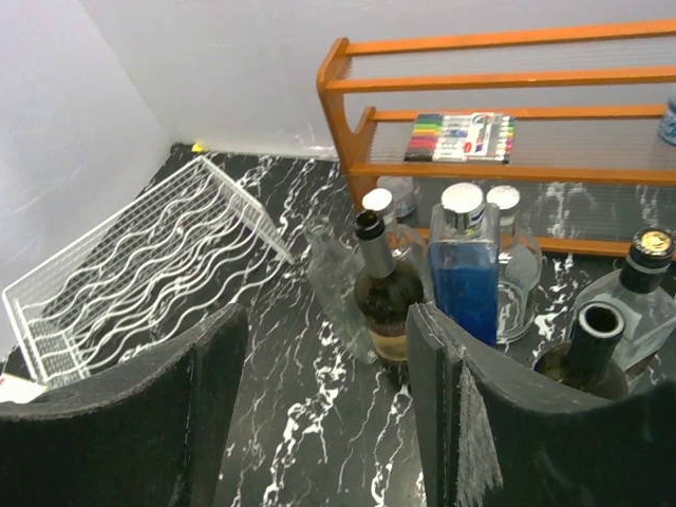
how far is pixel column 123, row 201 from the rack @ column 135, row 275 in real life
Answer in a sentence.

I'd say 262 millimeters.

Tell me which of pixel column 518, row 372 and pixel column 284, row 31 sits nearer to the lens. Answer in a sentence.

The nearer one is pixel column 518, row 372.

Between pixel column 269, row 419 and the rack @ column 135, row 275, which is further from where the shot was taken? Answer in a sentence.

I'd go with the rack @ column 135, row 275.

Pixel column 555, row 231 is how far from the camera? Answer in a sentence.

I'd estimate 695 millimeters.

What is the distance between the camera and pixel column 123, row 201? Tell me briefly.

About 1048 millimeters from the camera.

Which is at a greater distance from the camera, pixel column 592, row 263 or pixel column 139, row 120? Tell me briefly.

Pixel column 139, row 120, I'd say.

How far do you reckon pixel column 518, row 372 is from pixel column 269, row 419? Answer in a sentence.

The distance is about 588 millimeters.

